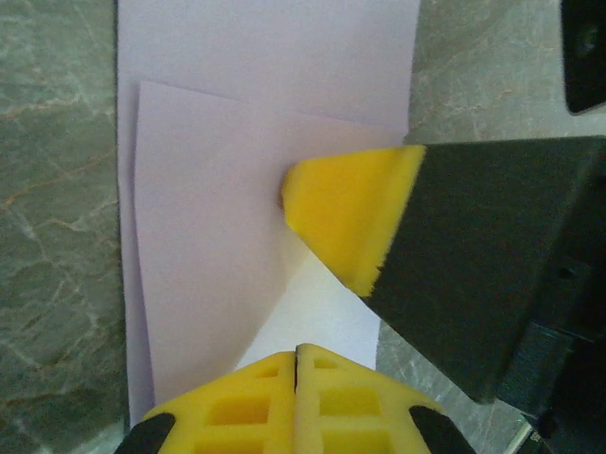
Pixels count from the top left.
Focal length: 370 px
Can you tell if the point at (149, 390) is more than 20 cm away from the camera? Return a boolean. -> False
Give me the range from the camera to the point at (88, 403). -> About 8.1 cm from the camera.
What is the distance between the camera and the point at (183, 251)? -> It's roughly 8.9 cm from the lens.
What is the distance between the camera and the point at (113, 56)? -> 7.2 cm or so.
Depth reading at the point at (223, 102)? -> Maybe 8.9 cm.
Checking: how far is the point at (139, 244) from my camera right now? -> 8.2 cm or so.
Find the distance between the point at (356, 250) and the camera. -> Estimated at 8.0 cm.
